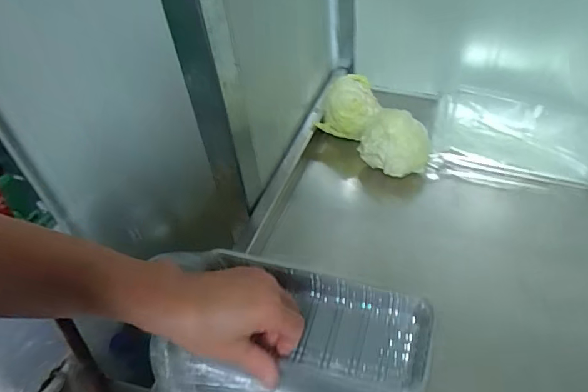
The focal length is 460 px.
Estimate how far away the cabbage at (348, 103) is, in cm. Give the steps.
Endpoints: (365, 76), (330, 134)
Actual span ≈ 11.1 cm
Span in pixels = sqrt((365 - 330)^2 + (134 - 76)^2) = 68 px
Distance from the camera = focal length * actual span / span in pixels = 460 * 11.1 / 68 = 75.1 cm
